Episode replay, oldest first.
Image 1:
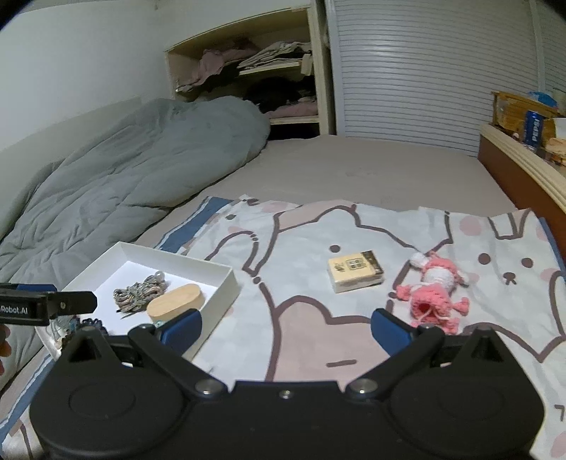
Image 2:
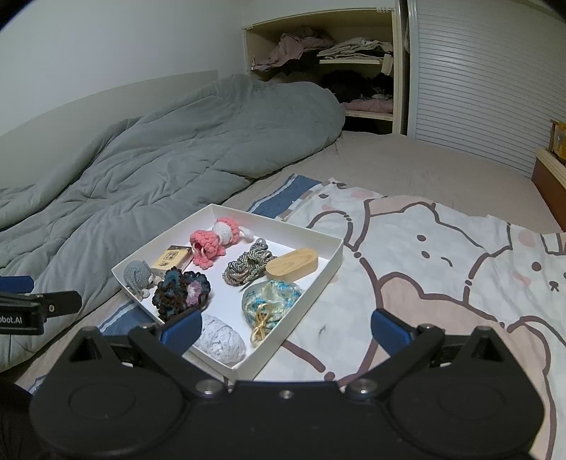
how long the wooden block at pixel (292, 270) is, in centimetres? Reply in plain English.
It's 8.6 cm long.
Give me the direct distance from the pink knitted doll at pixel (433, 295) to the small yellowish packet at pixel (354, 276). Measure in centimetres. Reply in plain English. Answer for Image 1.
That's roughly 11.5 cm.
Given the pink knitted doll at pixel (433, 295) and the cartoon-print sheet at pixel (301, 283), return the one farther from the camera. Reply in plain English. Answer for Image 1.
The more distant is the cartoon-print sheet.
